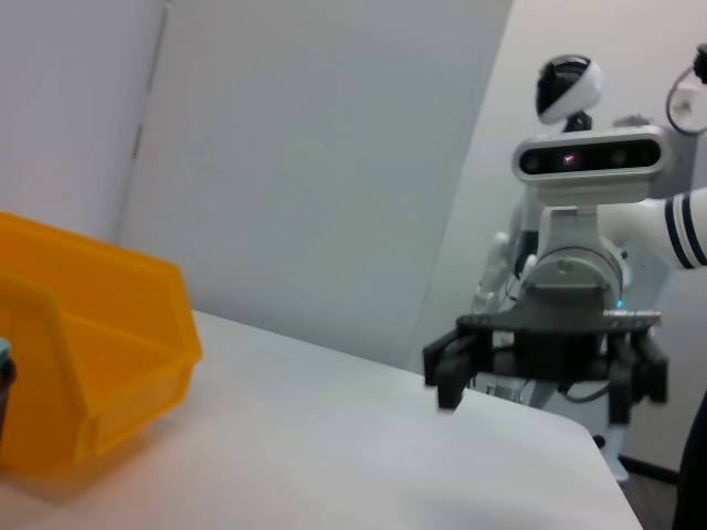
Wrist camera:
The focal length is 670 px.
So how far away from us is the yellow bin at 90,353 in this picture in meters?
0.506 m
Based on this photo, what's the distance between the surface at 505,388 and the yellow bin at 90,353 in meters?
1.560 m
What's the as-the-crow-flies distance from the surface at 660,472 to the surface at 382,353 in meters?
2.511 m
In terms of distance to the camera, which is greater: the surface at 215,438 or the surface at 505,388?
The surface at 505,388
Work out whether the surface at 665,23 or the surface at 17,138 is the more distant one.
The surface at 665,23
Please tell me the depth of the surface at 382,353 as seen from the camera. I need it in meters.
0.863 m
